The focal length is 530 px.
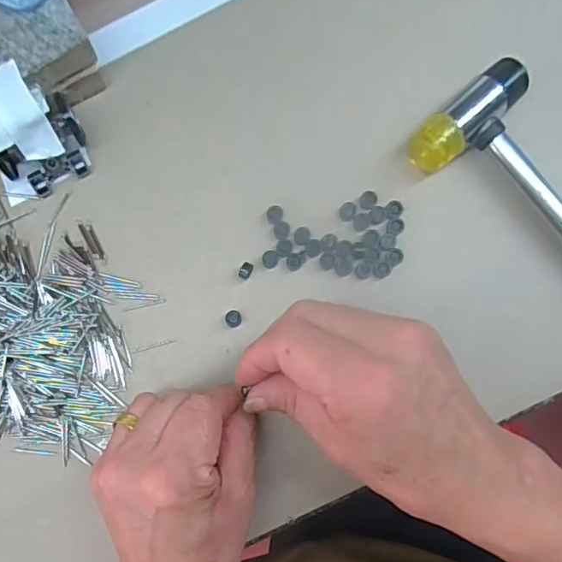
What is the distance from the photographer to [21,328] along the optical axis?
0.918 feet

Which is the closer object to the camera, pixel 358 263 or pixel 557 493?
pixel 557 493

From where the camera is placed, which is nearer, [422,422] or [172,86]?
[422,422]

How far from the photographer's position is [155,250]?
0.993ft

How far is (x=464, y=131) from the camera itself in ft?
1.000

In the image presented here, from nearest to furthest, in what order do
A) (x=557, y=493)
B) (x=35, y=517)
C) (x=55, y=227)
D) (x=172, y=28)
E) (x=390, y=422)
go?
(x=390, y=422) < (x=557, y=493) < (x=35, y=517) < (x=55, y=227) < (x=172, y=28)

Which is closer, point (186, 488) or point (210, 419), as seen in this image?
point (186, 488)

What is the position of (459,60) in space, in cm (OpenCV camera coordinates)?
(9.6, -11.5, 33.5)

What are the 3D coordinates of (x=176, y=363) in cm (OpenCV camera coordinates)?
(-5.9, 4.8, 28.9)

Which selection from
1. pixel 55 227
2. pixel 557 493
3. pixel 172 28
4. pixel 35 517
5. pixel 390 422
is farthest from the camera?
pixel 172 28

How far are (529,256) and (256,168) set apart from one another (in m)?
0.161

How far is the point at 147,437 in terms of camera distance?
22.3 centimetres

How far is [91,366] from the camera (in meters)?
0.283

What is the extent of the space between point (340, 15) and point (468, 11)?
2.76 inches

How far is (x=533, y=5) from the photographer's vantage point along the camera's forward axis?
347 millimetres

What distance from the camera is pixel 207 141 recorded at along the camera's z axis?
321mm

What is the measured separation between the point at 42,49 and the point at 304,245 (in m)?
0.164

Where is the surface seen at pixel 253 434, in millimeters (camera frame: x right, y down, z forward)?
(-14, 79, 256)

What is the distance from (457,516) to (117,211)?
0.235 m

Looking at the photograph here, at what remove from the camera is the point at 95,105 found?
1.050ft

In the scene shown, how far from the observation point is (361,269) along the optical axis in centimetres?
30.3

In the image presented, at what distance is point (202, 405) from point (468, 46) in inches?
9.85

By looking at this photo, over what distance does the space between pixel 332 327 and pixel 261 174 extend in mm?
127
